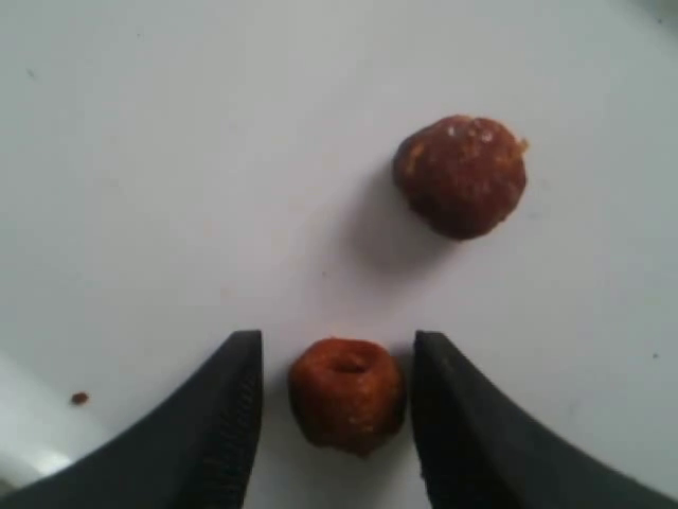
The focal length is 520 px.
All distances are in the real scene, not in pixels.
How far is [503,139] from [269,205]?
5.6 centimetres

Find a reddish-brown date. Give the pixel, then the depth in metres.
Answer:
[349, 396], 0.108 metres

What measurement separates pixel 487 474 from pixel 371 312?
2.46 inches

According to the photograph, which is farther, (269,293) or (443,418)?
(269,293)

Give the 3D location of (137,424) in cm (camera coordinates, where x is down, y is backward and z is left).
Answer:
(2.9, -7.8, 3.0)

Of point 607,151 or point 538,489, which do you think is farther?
point 607,151

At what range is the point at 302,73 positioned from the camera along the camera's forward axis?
4.91 inches

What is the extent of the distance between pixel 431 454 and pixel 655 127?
0.303 ft

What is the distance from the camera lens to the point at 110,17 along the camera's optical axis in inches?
4.85

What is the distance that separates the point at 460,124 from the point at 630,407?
8.4 cm

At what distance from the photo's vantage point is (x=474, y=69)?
0.409ft

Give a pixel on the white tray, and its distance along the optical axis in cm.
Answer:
[160, 159], 12.6 cm

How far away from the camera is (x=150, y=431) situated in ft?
0.25

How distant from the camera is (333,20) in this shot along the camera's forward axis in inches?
4.87

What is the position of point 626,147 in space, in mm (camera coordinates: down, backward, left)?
(-20, -126, -69)

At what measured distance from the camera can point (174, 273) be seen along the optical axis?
0.13 meters

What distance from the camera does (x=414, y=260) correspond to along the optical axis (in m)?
0.13

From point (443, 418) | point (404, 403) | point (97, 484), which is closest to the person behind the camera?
point (97, 484)

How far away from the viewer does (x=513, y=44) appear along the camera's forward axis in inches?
4.89
